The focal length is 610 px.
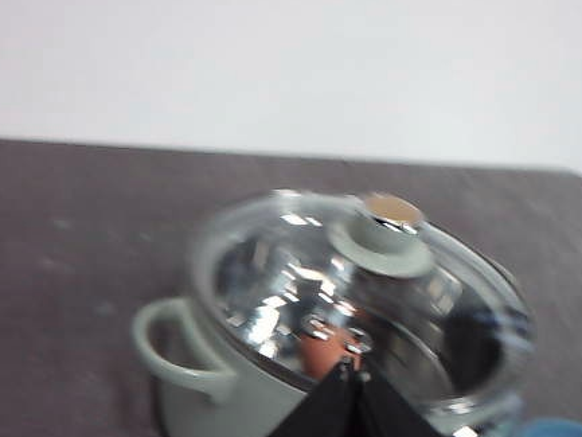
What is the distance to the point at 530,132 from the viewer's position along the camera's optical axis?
109.7 cm

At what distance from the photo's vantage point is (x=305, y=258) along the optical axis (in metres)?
0.484

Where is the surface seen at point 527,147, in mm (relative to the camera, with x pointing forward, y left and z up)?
(1115, -442, 134)

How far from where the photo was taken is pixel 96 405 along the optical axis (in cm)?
45.8

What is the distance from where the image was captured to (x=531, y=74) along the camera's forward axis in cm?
102.6

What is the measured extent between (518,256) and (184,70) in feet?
1.659

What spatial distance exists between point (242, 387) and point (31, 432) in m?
0.183

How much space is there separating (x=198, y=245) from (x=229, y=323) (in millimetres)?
74

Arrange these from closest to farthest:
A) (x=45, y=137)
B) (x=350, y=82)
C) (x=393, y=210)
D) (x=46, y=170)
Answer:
1. (x=393, y=210)
2. (x=46, y=170)
3. (x=45, y=137)
4. (x=350, y=82)

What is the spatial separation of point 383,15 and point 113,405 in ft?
2.161

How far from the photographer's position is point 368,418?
3.88 inches

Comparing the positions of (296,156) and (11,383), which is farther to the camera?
(296,156)

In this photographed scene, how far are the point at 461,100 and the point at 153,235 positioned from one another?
586mm

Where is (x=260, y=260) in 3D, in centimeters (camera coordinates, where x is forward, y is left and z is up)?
(46.1, 2.3, -3.1)

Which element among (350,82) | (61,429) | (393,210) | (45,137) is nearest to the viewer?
(393,210)

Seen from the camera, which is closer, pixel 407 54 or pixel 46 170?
pixel 46 170

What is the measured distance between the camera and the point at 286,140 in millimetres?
941

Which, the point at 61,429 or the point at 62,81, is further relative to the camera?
the point at 62,81

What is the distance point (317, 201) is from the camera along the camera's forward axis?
0.491 metres

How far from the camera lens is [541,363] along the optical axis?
59.3cm

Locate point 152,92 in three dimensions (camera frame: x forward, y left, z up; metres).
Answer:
(0.837, 0.179, 0.165)

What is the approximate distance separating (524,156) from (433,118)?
0.243 meters

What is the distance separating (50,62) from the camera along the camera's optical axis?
77.7 centimetres
